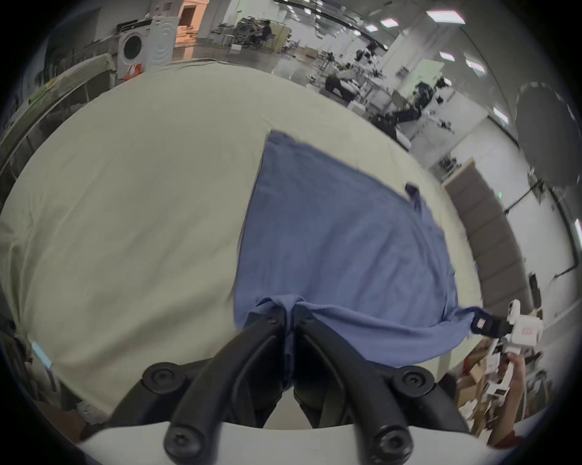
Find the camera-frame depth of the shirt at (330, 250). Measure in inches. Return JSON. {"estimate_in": 9.2}
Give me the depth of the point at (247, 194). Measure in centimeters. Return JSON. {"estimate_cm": 23.0}
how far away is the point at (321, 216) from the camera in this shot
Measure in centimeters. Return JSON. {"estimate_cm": 25.8}
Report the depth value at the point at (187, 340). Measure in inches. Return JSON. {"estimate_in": 4.9}
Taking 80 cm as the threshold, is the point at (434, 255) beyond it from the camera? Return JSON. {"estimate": false}
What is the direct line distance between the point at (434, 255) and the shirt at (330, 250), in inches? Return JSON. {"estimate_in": 14.6}
